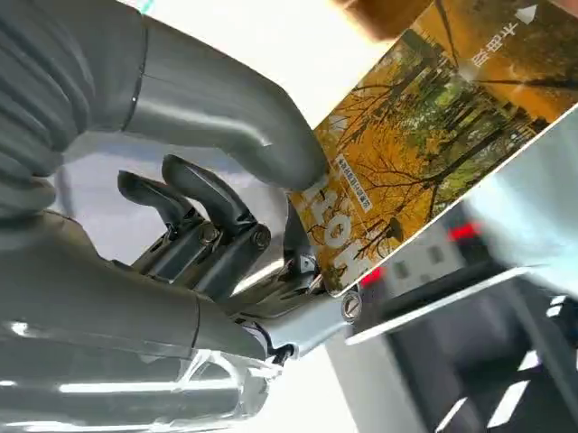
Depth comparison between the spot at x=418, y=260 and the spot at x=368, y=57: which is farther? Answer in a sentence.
The spot at x=418, y=260 is the farther one.
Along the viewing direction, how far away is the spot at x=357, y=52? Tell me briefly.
About 42.8 cm from the camera.
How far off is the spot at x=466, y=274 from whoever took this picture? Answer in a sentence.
It's roughly 93.4 cm from the lens.
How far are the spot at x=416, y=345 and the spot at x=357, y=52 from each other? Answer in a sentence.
It comes to 353.3 cm.
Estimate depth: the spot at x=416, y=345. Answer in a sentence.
I'd estimate 349.3 cm.
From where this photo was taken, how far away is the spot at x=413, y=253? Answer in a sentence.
Its depth is about 101.5 cm.
